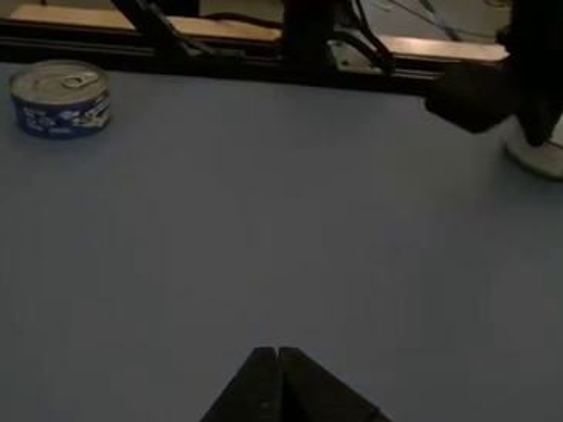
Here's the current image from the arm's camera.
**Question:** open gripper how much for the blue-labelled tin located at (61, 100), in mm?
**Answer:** 77

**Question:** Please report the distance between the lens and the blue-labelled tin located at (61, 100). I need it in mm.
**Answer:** 416

